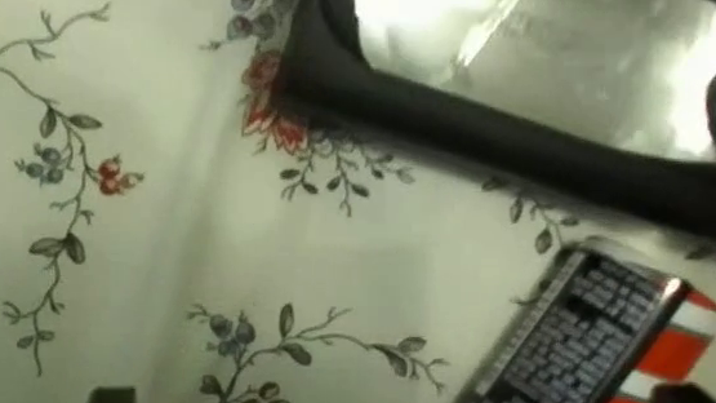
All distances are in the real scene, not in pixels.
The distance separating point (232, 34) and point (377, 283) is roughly 6.4cm.
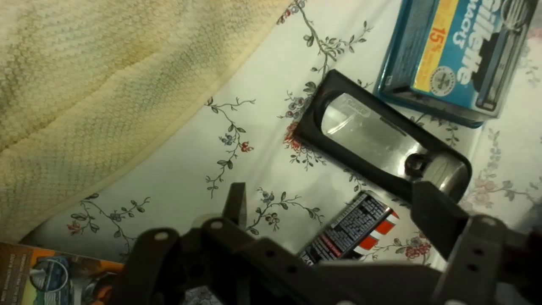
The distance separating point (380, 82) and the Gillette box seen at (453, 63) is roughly 5.0cm.
